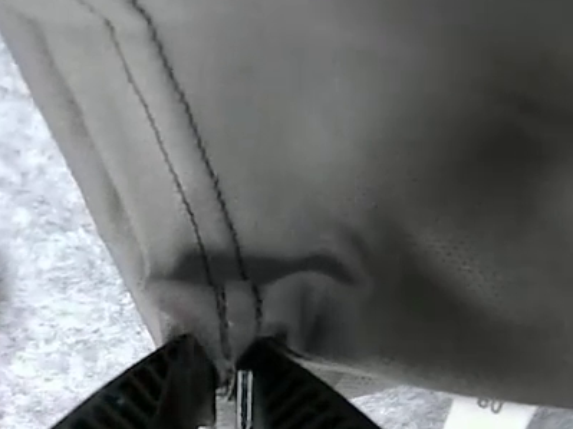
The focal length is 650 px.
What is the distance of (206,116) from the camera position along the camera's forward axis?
12.2cm

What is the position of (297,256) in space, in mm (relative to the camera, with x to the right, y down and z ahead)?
(2, 9, 142)

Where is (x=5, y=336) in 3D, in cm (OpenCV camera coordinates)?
(-7.0, 3.0, 15.7)

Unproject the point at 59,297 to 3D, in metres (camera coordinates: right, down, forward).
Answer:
(-0.054, 0.020, 0.150)

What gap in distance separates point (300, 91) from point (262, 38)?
0.01 metres

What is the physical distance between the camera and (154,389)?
110 millimetres

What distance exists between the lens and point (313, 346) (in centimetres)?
14.6

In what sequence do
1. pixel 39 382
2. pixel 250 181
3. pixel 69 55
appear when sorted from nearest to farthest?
pixel 69 55 → pixel 250 181 → pixel 39 382

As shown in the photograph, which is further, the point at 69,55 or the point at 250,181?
the point at 250,181

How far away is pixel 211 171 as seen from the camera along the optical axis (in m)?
0.13

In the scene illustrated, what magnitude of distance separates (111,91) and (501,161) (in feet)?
0.25

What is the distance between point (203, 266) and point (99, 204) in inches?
0.97

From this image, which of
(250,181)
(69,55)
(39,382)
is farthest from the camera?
(39,382)

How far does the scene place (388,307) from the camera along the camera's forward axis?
147mm

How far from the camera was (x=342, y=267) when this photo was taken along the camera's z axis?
144 mm

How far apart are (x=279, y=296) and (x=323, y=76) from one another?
0.05 meters

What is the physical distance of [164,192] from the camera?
128 mm

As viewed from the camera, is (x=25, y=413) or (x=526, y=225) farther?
(x=25, y=413)

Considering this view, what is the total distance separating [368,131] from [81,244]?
6.6 centimetres

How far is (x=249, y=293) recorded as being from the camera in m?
0.14

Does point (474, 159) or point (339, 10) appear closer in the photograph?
point (339, 10)

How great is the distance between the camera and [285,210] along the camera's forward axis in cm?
13.6

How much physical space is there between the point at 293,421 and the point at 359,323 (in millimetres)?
51
